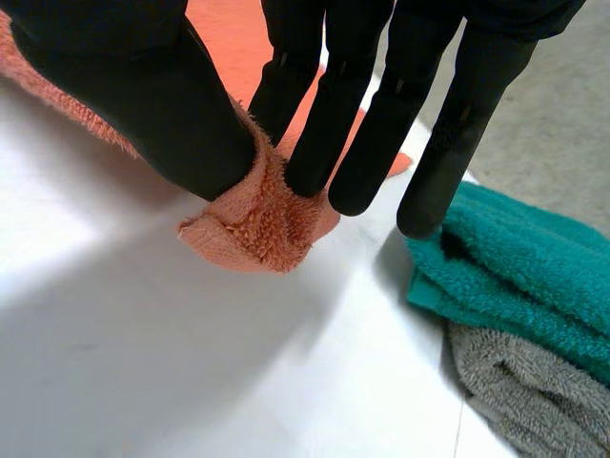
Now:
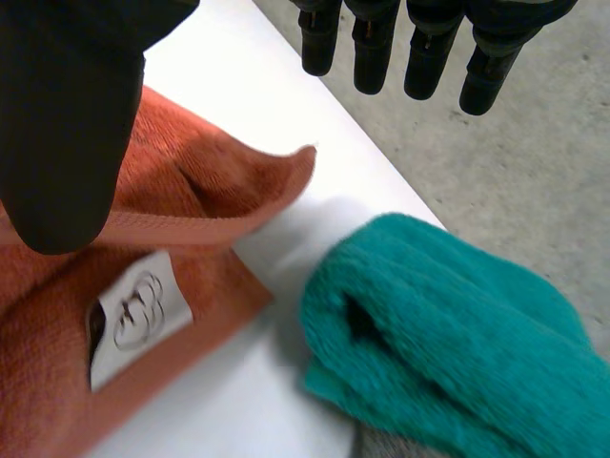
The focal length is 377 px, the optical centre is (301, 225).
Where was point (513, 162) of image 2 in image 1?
[557, 132]
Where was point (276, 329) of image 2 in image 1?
[380, 263]
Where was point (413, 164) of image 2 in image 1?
hidden
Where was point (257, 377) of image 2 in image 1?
[374, 292]
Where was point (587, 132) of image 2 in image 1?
out of view
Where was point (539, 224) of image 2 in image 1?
[586, 189]
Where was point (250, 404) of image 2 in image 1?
[373, 308]
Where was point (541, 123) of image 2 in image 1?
[585, 93]
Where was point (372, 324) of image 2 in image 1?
[460, 246]
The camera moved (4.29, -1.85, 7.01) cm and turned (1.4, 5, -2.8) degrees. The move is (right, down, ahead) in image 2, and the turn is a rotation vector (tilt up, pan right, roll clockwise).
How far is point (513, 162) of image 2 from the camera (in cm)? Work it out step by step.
Match in image 1: (557, 132)
Lens distortion: small
Corrected for the turn = (557, 132) rotated by (-1.4, -5, 2.8) degrees = (514, 157)
Disparity in y = 157 - 162 = -5 px, too small to triangulate
Depth ~ 49.1 cm
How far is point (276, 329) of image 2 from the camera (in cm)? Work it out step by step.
Match in image 1: (380, 263)
Lens distortion: small
Corrected for the turn = (380, 263) rotated by (-1.4, -5, 2.8) degrees = (344, 275)
Disparity in x = 344 - 276 = 68 px
Pixels from centre = 344 - 301 = 43 px
Depth = (focal length * move right - pixels from centre * move ahead) / disparity = (377 * 4.29 - 43 * 7.01) / 68 = (1617.33 - 301.43) / 68 = 1315.9 / 68 = 19.4 cm
